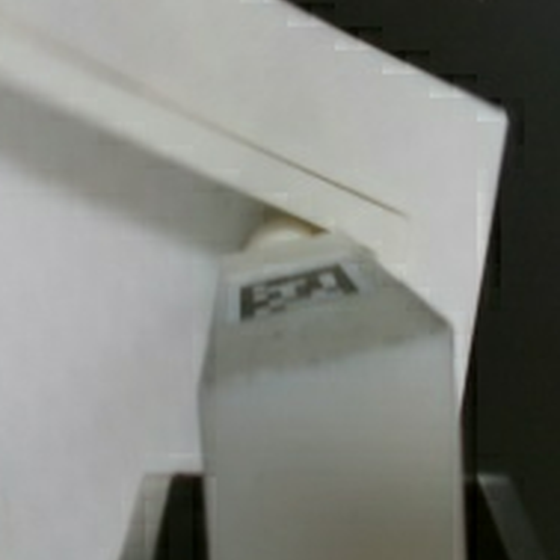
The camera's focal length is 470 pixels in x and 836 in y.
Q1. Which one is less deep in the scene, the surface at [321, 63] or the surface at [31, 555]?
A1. The surface at [321, 63]

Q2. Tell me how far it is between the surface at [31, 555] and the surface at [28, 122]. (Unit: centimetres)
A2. Around 7.5 centimetres

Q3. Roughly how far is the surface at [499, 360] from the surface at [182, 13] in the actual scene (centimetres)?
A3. Around 11.4 centimetres

